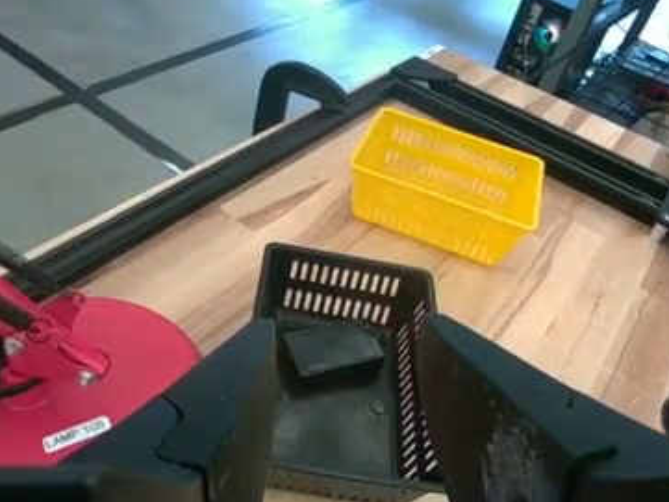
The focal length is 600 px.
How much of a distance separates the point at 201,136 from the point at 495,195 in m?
1.686

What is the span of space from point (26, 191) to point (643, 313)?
168.6 cm

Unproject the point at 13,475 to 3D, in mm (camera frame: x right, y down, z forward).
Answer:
(-19, 13, 34)

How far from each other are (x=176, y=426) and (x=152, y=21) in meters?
2.950

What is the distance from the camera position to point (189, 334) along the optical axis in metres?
0.396

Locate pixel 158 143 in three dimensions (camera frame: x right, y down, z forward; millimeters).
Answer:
(-601, -367, 2004)

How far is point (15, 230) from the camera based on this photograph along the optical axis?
158.6cm

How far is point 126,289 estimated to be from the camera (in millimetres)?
412

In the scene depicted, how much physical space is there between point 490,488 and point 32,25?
2893 millimetres

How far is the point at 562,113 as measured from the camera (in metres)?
0.741

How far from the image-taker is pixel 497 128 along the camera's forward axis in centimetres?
65.7

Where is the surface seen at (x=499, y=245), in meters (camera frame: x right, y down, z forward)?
(0.130, -0.005, 0.486)

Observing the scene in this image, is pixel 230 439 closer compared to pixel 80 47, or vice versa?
pixel 230 439

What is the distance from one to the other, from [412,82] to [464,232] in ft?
0.909

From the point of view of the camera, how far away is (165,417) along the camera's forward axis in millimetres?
67

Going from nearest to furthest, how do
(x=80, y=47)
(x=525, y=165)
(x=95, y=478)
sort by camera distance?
(x=95, y=478)
(x=525, y=165)
(x=80, y=47)

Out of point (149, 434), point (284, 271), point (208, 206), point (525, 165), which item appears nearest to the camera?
point (149, 434)

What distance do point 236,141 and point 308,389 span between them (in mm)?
1821

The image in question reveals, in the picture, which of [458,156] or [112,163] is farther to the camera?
[112,163]

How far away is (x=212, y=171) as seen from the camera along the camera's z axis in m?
0.509

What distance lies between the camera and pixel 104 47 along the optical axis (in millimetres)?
2426

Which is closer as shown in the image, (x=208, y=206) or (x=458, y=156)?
(x=208, y=206)

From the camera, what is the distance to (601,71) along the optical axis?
8.299ft
